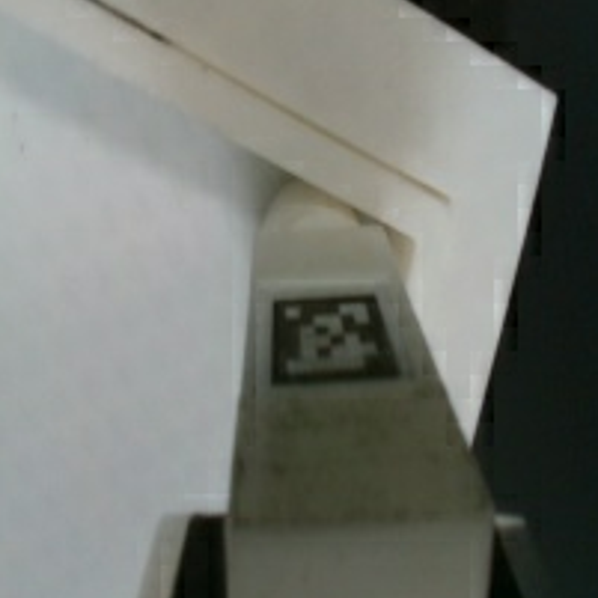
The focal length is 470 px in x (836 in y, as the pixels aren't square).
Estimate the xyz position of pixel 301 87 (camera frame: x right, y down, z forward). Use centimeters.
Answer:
(0.1, -2.7, 10.5)

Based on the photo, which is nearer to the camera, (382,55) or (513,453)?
(382,55)

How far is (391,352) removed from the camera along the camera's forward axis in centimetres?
7.7

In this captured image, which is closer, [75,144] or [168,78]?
[168,78]

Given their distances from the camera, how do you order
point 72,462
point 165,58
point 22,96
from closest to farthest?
point 165,58, point 22,96, point 72,462

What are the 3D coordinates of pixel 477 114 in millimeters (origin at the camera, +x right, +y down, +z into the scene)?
(41, -24, 108)

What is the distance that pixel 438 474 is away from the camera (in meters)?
0.061

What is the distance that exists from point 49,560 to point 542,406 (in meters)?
0.165

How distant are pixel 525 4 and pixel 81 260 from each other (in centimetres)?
13.2

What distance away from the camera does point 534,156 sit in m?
0.111

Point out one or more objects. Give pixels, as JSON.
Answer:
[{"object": "leg", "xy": [340, 388]}]

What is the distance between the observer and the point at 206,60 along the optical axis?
103 millimetres

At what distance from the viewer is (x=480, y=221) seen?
113 millimetres

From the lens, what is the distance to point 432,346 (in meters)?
0.119

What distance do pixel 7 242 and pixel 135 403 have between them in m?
0.043

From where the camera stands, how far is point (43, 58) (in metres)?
0.126

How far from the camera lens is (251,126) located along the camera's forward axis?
0.350 ft
